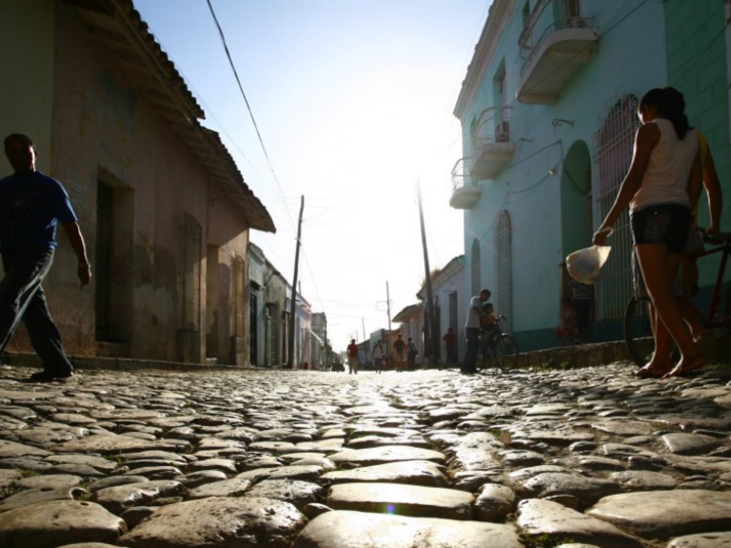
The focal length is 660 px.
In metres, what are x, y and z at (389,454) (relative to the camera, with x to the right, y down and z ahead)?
(0.09, 0.62, 2.27)

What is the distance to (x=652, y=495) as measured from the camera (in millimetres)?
1545

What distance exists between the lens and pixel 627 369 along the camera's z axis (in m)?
5.91

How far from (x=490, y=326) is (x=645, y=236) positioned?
718cm

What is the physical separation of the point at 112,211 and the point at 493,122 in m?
10.1

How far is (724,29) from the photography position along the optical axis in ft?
21.7

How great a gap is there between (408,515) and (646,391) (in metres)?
2.84

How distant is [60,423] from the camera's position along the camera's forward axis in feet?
9.79

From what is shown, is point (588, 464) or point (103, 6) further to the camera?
point (103, 6)

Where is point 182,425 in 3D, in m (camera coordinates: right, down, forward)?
(-0.86, 0.72, 3.15)

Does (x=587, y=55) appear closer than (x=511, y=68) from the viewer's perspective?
Yes

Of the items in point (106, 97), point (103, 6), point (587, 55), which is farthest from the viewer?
point (587, 55)

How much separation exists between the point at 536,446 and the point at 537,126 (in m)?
11.8

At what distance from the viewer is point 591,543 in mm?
1237

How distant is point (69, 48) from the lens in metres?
7.70

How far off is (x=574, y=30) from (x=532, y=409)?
8.23 m

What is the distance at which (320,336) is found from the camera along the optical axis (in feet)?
213

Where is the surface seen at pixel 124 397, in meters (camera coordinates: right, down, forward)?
(-1.55, 0.79, 4.33)

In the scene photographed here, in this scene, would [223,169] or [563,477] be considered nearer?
[563,477]

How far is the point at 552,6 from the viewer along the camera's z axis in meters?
11.1

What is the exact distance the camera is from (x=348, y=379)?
10468mm

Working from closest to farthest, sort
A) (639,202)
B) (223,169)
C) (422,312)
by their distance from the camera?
(639,202), (223,169), (422,312)

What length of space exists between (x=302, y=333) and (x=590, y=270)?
37926 millimetres
